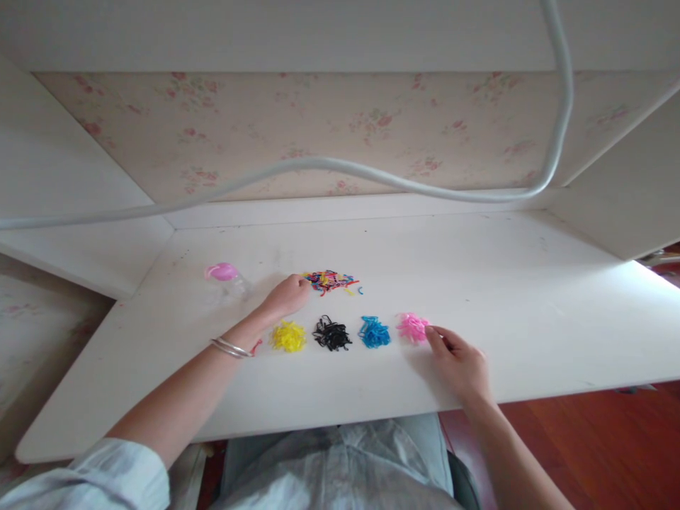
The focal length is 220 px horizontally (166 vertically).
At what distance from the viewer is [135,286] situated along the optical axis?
48.6 centimetres

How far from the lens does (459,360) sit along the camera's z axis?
0.320 m

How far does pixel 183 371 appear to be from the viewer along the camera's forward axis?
0.254 m

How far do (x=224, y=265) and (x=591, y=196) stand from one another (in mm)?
982

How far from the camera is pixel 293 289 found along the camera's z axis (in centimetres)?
37.3

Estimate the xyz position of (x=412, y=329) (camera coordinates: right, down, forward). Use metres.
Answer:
(0.133, 0.181, 0.409)

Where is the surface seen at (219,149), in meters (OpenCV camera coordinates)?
(-0.253, -0.292, 0.452)

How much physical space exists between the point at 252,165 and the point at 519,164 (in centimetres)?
70.2

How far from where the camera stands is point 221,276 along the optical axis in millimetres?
354

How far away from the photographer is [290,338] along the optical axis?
1.259ft

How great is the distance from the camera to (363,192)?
0.620 meters

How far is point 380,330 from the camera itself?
0.405 meters

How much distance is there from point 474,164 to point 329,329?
65.2 centimetres

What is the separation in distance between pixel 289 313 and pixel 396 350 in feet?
0.676

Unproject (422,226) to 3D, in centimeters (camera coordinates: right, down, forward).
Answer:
(24.6, -11.3, 65.9)

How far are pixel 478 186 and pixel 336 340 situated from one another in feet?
2.283

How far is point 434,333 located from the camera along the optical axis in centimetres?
36.7
